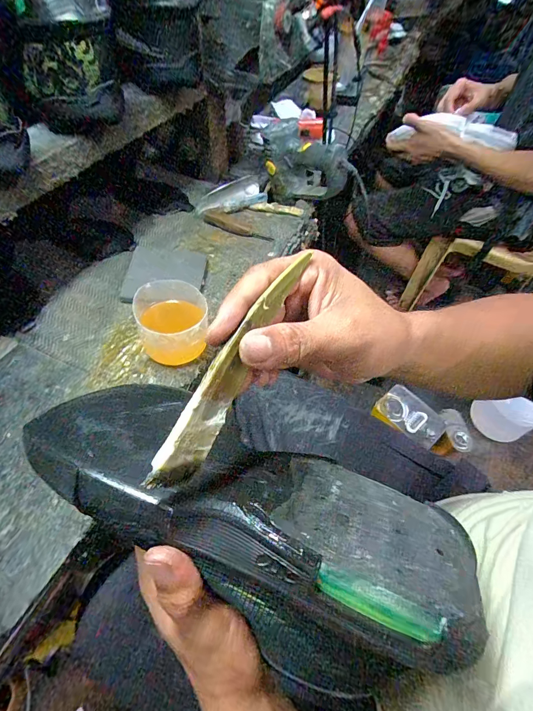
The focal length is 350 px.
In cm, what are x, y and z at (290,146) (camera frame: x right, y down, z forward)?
(4.5, -39.7, 66.9)

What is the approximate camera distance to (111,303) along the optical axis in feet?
1.753

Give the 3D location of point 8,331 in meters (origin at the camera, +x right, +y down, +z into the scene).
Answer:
(-0.378, -0.035, 0.516)

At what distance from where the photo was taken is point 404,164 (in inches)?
34.50

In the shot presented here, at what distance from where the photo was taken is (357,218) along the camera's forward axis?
41.27 inches

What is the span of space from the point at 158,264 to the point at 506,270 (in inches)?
38.42

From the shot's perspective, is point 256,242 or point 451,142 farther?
point 451,142

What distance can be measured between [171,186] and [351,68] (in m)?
0.607

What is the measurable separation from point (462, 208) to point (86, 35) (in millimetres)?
926

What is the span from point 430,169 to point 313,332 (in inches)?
35.58

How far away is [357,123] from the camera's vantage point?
0.895 metres

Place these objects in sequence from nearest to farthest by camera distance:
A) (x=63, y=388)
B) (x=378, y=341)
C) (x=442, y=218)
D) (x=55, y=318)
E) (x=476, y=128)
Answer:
(x=378, y=341) < (x=63, y=388) < (x=55, y=318) < (x=476, y=128) < (x=442, y=218)

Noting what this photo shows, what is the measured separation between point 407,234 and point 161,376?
2.992 ft

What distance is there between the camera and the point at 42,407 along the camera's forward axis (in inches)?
17.68

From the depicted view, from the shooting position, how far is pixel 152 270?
1.884 feet

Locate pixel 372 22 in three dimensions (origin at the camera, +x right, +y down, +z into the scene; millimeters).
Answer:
(307, -969, 1023)

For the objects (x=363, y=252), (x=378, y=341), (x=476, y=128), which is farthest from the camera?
(x=363, y=252)

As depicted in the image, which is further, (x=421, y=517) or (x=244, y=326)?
(x=421, y=517)

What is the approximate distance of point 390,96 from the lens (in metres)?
1.014

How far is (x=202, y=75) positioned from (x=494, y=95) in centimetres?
66.2

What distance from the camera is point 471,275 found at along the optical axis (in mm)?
1047

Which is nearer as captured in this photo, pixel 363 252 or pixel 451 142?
pixel 451 142

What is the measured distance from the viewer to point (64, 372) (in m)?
0.475
